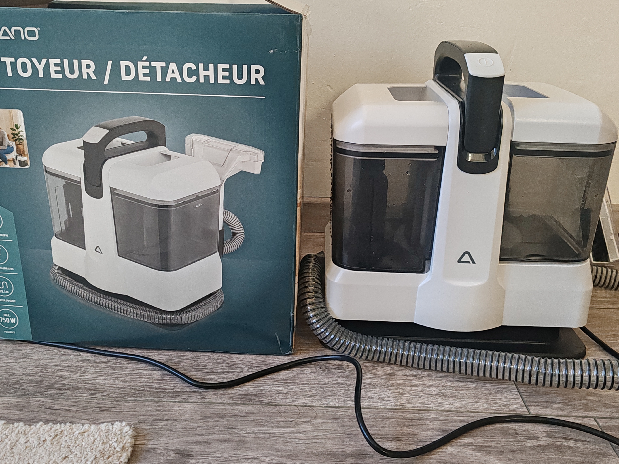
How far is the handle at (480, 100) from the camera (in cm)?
68.6
